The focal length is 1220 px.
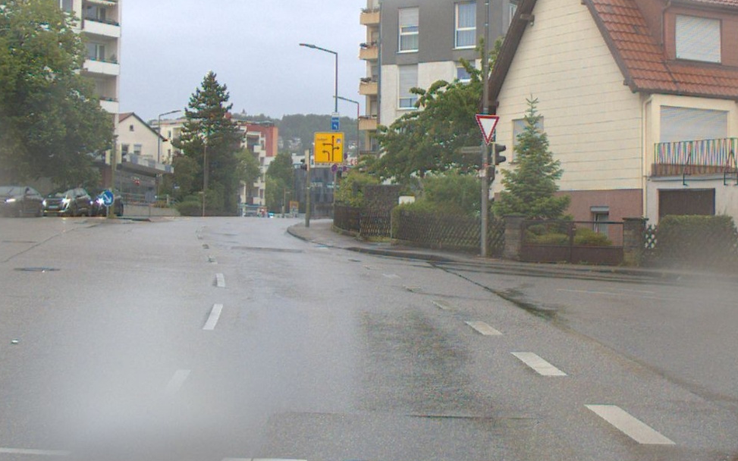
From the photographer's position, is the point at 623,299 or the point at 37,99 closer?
the point at 623,299

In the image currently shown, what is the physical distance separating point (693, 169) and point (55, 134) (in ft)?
158

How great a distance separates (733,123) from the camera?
33666mm

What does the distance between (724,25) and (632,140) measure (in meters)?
4.69

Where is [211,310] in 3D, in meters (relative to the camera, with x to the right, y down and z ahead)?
(-1.97, 0.96, 15.55)

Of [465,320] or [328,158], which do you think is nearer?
[465,320]

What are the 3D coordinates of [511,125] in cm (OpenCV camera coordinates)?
(448, -313, 3816)

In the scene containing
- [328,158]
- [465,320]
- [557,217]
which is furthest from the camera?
[328,158]

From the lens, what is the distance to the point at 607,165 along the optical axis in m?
33.9

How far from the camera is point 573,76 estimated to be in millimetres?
35251

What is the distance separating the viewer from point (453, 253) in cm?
3164

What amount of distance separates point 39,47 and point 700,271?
54.2 meters

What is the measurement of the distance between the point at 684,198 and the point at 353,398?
23.6 m

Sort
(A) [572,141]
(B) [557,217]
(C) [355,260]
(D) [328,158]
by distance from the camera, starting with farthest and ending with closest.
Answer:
(D) [328,158]
(A) [572,141]
(B) [557,217]
(C) [355,260]

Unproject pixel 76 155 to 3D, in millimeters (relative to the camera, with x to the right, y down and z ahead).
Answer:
(-18112, -4500, 76776)

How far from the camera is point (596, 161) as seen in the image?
34.3 meters

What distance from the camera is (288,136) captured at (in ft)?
204

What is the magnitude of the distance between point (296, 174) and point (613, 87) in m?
30.6

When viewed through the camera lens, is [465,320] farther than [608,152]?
No

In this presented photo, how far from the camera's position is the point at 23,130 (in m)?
73.3

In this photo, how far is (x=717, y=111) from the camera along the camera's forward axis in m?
33.4

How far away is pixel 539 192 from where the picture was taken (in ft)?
105

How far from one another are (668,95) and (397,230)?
8.70 meters
